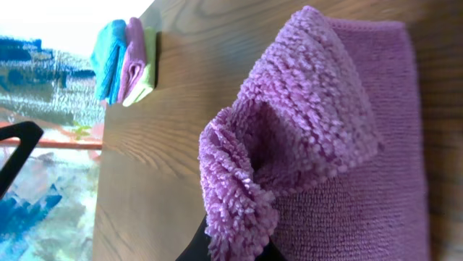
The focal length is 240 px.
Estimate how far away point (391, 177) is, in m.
0.116
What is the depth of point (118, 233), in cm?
55.7
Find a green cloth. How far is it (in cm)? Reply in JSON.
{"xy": [143, 87], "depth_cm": 44.8}
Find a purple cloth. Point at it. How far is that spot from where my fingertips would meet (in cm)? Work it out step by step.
Where the fingertips would meet: at (228, 215), depth: about 9.5 cm
Purple cloth: at (134, 64), depth: about 42.9 cm
Forward = object depth - fingertip depth = 42.9 - 9.5 = 33.4 cm
Right of the fingertips: about -17.4 cm
Down from the fingertips: about -15.3 cm
Total distance = sqrt(forward^2 + right^2 + down^2) = sqrt(33.4^2 + (-17.4)^2 + (-15.3)^2) = 40.6 cm
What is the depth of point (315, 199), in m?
0.103
